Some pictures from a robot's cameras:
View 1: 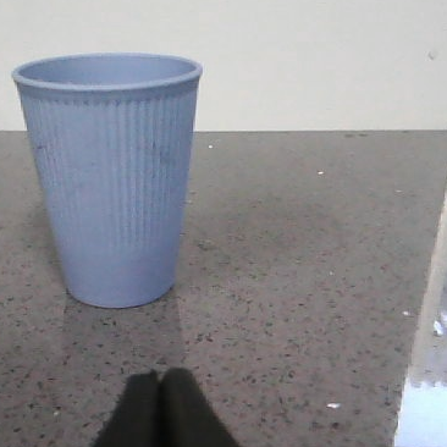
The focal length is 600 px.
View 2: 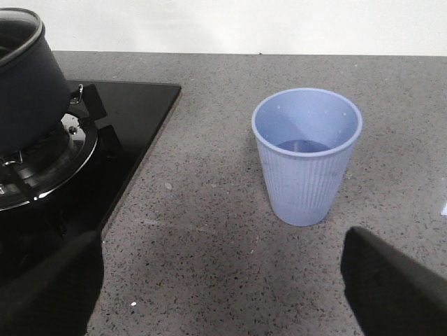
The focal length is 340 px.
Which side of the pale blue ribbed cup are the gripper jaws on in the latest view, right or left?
Left.

